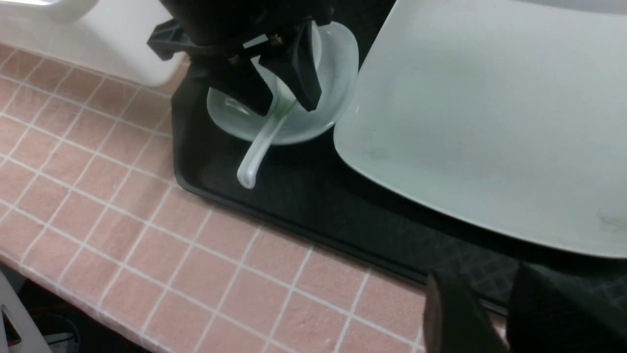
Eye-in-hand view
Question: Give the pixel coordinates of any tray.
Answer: (303, 196)

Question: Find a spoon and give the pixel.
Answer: (257, 152)

